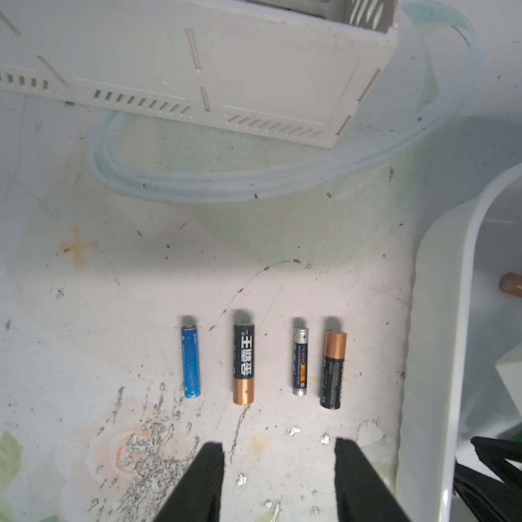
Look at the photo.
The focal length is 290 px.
Q: In this image, how far are the gripper's fingertips from the blue battery located at (190, 330)?
A. 430 millimetres
B. 111 millimetres
C. 219 millimetres
A: B
Q: gripper axis vs the black-and-gold battery located at (335, 338): inside 20 millimetres?
A. No
B. Yes
A: A
Q: how far ahead of the gripper tips is the black-and-gold battery located at (335, 338) along its axis
A. 95 millimetres
B. 54 millimetres
A: A
